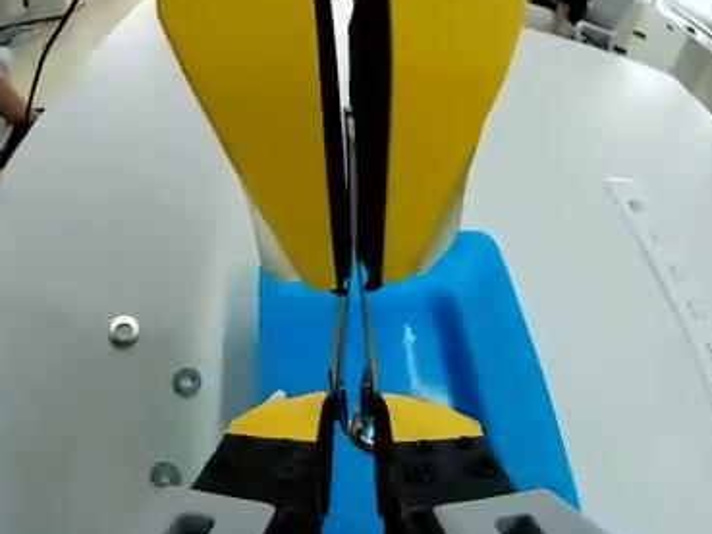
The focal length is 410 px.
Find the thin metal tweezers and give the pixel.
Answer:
(367,344)

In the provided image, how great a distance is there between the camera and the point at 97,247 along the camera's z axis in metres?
0.229

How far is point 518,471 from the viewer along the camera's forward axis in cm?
16.7

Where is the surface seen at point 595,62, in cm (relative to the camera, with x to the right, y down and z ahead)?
(44.8, -36.4, 59.1)

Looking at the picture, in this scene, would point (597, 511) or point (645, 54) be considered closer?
point (597, 511)

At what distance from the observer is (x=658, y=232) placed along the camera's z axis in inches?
12.62

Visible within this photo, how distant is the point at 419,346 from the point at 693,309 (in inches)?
10.36

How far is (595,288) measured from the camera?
26.9cm

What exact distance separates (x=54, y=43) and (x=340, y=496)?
9.737 feet

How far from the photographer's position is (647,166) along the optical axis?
39.1cm

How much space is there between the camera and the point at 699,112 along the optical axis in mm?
592

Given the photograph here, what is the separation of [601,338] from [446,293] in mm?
120

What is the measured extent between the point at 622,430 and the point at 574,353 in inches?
2.51

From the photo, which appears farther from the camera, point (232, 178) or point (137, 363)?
point (232, 178)

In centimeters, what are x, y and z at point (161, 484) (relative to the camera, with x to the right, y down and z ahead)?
(-9.1, 10.7, 15.9)

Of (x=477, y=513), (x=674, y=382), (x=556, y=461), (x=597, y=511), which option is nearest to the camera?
(x=477, y=513)

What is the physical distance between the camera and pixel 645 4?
208.3cm

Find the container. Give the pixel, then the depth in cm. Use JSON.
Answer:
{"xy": [464, 359], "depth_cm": 22.0}

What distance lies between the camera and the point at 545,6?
162.2 cm
